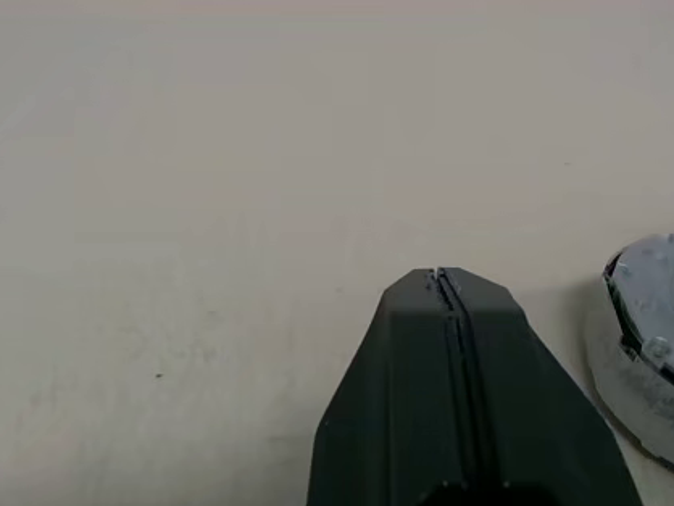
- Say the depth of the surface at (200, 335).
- 0.194 m
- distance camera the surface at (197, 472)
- 0.155 m
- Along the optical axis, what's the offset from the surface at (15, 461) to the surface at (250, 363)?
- 0.032 m
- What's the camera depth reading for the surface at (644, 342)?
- 0.159 m
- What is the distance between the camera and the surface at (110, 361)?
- 0.183 m
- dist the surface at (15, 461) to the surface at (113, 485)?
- 0.025 m
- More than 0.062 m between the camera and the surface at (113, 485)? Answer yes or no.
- yes
